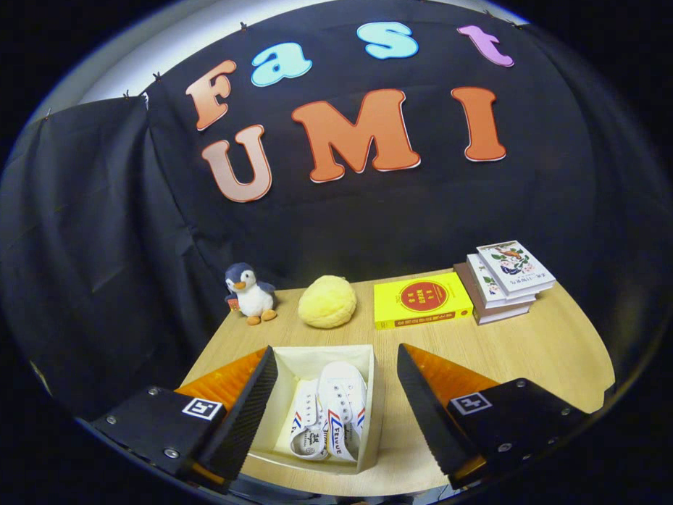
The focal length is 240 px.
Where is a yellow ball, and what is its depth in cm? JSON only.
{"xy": [327, 301], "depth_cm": 60.0}
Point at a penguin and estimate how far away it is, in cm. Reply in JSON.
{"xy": [250, 293], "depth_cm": 70.0}
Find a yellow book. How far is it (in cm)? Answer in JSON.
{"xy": [420, 302], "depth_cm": 57.7}
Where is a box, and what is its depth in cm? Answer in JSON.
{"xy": [373, 411], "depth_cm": 26.0}
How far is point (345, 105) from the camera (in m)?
0.591
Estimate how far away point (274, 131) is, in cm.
67.4
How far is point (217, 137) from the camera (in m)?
0.709
